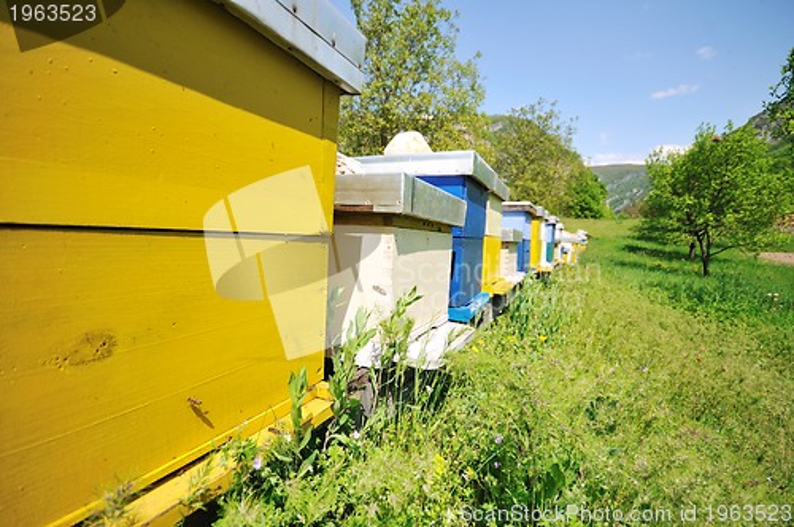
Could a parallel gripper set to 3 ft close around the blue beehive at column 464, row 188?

Yes

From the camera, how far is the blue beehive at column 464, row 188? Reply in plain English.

Its depth is about 5.2 ft.

